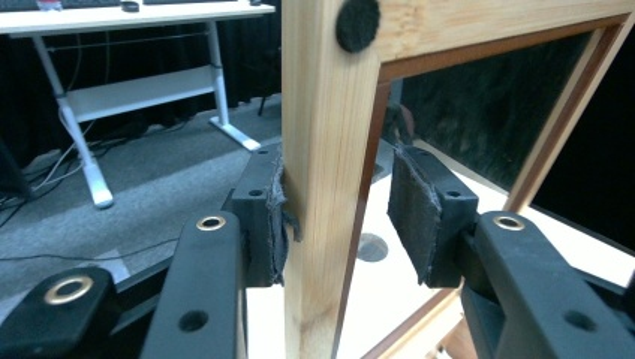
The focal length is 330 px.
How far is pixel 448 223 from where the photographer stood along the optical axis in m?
0.080

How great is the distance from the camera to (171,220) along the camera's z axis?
4.509 feet

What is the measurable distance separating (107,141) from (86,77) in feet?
1.239

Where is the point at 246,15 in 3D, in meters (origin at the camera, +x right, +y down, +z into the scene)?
(-0.307, -0.721, 1.423)

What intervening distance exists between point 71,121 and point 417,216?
72.20 inches

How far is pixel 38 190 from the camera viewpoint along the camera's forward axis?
148.4 cm

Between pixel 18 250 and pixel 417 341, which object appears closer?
pixel 417 341

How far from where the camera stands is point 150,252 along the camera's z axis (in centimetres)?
123.0

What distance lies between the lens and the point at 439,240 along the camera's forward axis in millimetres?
82

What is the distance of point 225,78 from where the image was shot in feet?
6.995

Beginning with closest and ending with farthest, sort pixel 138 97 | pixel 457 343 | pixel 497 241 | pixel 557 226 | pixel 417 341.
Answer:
1. pixel 497 241
2. pixel 417 341
3. pixel 457 343
4. pixel 557 226
5. pixel 138 97

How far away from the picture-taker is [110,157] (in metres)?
1.744

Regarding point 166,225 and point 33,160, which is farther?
point 33,160

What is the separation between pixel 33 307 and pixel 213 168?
1725mm

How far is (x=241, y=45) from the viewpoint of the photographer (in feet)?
6.830

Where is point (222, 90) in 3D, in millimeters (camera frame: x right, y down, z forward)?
(-555, -526, 1922)

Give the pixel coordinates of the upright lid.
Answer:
(325, 150)

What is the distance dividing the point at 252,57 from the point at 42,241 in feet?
5.052
